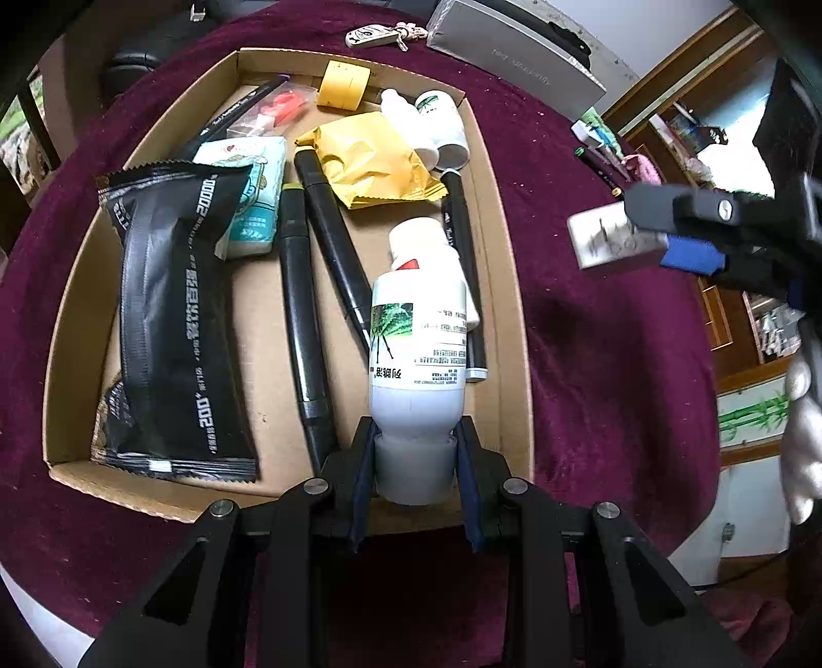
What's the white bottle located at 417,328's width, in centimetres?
around 3.1 centimetres
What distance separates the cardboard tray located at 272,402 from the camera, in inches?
around 4.9 inches
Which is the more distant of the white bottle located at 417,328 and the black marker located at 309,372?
the black marker
